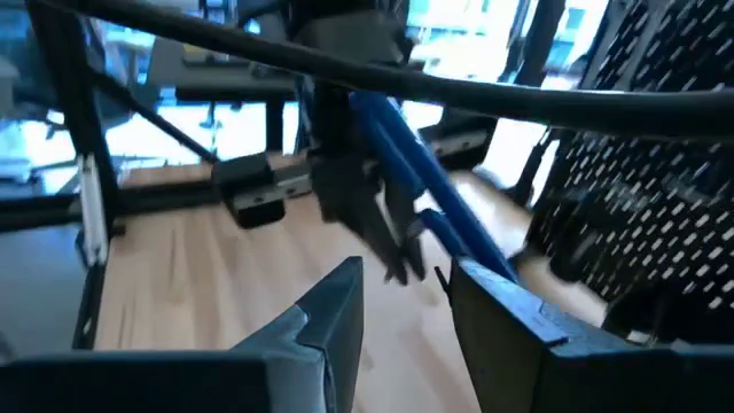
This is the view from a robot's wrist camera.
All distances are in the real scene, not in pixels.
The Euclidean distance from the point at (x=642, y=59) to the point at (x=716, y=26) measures 63 millimetres.
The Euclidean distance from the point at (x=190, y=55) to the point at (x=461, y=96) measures 1173 millimetres.
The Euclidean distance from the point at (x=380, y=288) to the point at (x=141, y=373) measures 500 millimetres.
